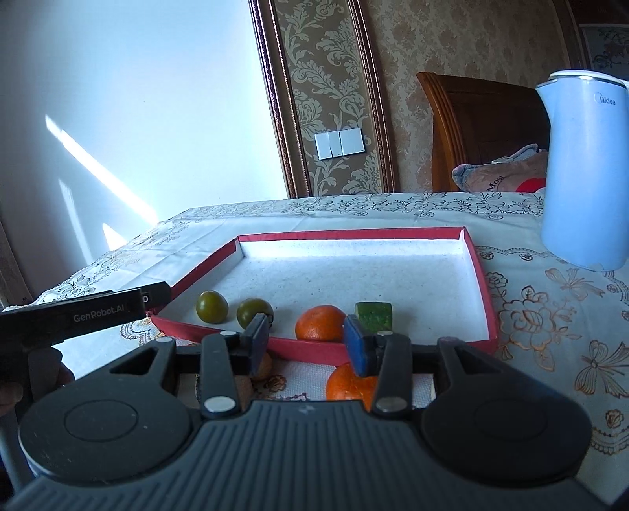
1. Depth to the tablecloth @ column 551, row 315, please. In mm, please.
192 mm.
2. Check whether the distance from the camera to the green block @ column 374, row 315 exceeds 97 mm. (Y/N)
Y.
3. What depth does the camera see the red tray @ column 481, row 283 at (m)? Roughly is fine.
0.22 m.
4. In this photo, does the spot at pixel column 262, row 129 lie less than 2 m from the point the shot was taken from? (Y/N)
Y.
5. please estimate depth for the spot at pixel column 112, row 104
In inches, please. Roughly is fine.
31 in.
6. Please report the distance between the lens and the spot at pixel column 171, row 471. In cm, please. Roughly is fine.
3 cm.
